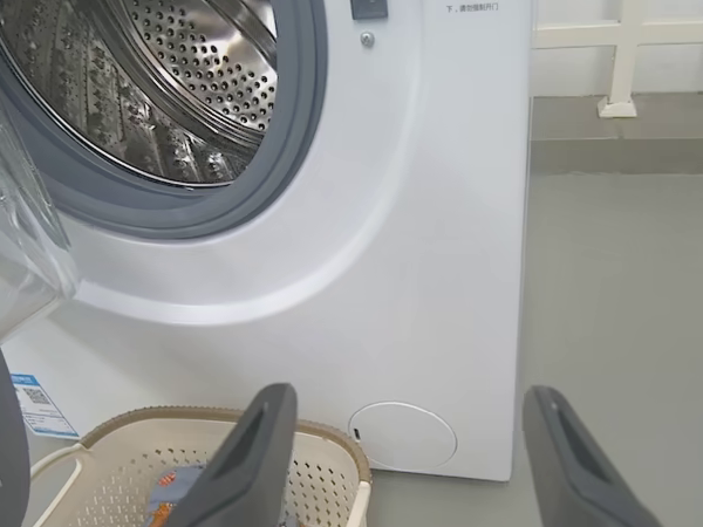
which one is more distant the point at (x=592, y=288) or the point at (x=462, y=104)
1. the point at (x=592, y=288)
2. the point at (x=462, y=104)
1. the point at (x=592, y=288)
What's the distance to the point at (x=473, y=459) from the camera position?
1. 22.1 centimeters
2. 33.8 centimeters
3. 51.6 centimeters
3. 51.6 centimeters
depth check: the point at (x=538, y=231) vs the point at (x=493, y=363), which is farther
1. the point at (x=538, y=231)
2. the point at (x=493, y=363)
1. the point at (x=538, y=231)
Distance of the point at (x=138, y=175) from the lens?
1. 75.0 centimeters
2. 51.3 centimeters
2. 51.3 centimeters
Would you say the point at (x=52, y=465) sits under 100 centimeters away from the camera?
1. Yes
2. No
1. Yes
